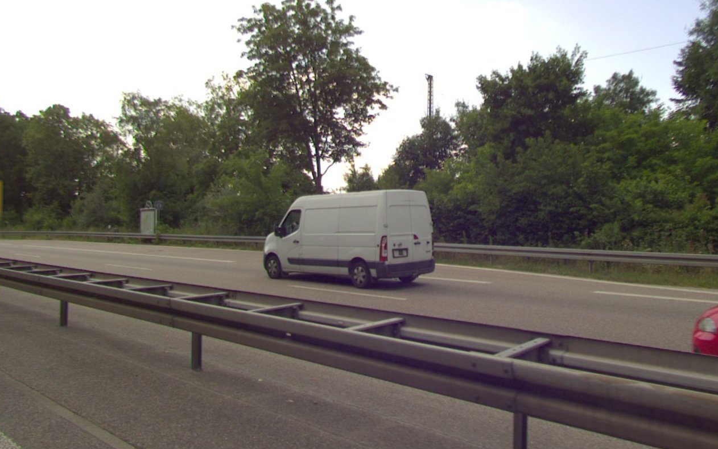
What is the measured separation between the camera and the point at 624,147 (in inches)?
1162

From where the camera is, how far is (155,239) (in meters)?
39.7

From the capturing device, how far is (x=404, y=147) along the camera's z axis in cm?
5182

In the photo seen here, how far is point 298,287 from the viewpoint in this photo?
50.9 ft

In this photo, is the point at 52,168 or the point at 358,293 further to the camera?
the point at 52,168

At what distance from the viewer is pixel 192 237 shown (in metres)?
38.0

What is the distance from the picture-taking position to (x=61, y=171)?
68.9 metres

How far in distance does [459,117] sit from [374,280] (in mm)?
39714

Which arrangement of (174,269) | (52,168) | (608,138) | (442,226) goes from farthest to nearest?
(52,168) > (608,138) > (174,269) > (442,226)

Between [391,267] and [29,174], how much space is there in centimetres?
6691

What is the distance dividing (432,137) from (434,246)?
39112 millimetres

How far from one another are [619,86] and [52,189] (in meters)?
59.7

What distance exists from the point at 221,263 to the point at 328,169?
8290 mm

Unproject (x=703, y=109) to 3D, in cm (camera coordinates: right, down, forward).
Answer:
(2021, -653, 3185)

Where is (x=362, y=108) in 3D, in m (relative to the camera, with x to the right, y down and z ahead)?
(0.22, -6.10, 30.61)

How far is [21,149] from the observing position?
243 feet

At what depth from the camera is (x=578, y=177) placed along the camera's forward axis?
1933 centimetres

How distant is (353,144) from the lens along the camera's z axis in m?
29.1

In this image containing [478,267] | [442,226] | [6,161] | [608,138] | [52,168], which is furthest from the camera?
[6,161]

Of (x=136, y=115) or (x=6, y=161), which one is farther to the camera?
(x=6, y=161)

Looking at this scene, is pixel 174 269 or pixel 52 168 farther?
pixel 52 168

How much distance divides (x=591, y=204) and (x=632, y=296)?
668 centimetres

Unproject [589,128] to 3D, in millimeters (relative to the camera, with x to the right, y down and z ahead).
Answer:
(13621, -5483, 32589)
